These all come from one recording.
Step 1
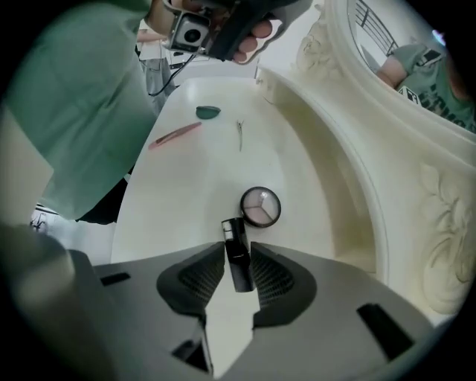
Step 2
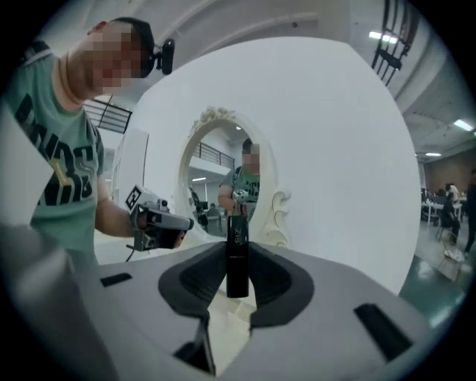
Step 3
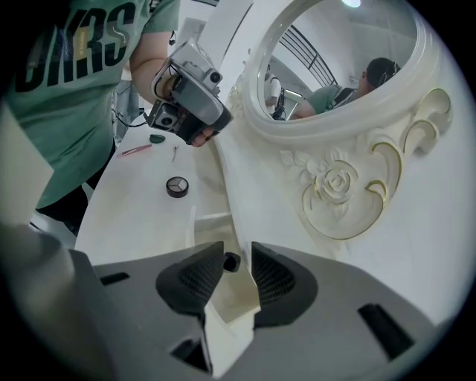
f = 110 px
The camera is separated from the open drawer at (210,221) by 0.163 meters.
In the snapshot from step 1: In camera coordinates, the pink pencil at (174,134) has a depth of 0.186 meters.
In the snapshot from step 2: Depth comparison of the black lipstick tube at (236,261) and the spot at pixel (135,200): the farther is the spot at pixel (135,200).
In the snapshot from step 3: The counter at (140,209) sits 0.179 meters from the camera.
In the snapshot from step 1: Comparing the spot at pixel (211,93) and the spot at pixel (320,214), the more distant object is the spot at pixel (211,93).
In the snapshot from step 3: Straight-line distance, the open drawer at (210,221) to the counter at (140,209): 0.151 meters.
